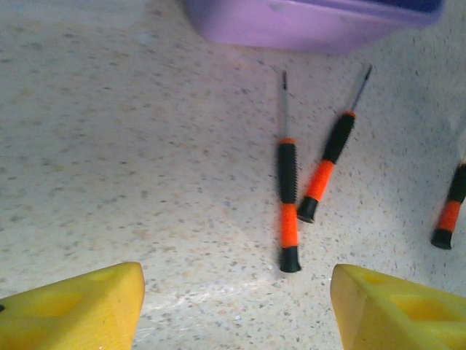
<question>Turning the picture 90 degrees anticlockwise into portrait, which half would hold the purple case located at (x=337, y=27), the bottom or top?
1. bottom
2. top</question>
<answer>2.</answer>
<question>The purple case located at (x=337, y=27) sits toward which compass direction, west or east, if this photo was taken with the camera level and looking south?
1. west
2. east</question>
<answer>1.</answer>
